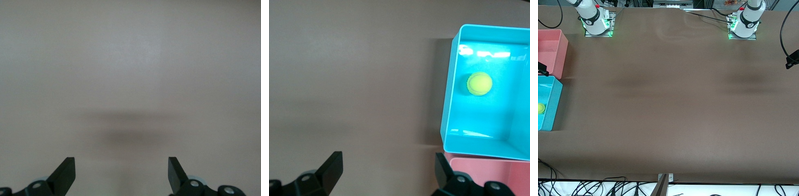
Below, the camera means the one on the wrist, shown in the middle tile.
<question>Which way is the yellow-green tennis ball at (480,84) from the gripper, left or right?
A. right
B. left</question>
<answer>A.</answer>
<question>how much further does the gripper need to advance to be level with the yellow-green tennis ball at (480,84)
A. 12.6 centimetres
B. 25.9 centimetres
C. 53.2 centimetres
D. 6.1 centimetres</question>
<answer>B.</answer>
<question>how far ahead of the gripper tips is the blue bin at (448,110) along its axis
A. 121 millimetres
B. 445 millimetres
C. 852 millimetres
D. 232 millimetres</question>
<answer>D.</answer>
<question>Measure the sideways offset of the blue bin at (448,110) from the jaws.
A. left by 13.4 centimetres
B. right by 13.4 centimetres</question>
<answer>B.</answer>
